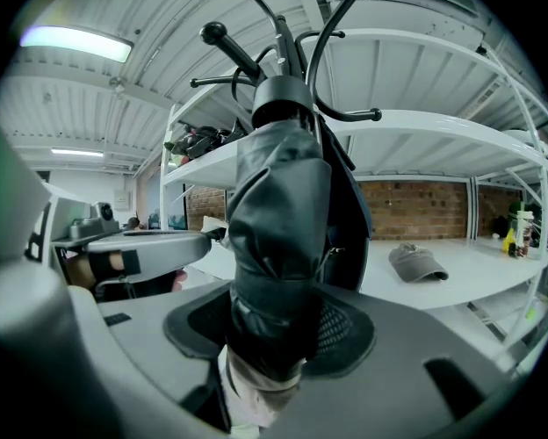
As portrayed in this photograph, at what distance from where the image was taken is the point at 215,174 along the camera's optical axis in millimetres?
608

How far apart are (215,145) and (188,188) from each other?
601 millimetres

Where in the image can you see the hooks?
(290, 48)

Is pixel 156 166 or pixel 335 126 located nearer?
pixel 335 126

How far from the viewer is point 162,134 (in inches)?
75.66

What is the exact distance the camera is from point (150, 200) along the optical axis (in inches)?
49.86

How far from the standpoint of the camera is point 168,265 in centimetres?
8.7

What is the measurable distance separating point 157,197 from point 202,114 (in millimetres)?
1034

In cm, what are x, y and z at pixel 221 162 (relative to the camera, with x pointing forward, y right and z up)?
(44.6, -19.1, 20.7)

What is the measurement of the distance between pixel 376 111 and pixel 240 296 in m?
0.281

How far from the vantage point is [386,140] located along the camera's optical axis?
29.8cm

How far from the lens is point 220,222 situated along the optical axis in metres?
0.805

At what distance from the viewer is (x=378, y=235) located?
2.413ft

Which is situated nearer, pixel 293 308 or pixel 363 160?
pixel 293 308

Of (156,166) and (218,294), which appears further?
(156,166)

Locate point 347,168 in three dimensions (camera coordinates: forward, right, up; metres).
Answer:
(0.149, 0.092, 0.065)

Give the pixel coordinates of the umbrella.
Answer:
(277, 225)

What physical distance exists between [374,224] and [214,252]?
0.971 metres

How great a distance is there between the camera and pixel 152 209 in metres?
1.242
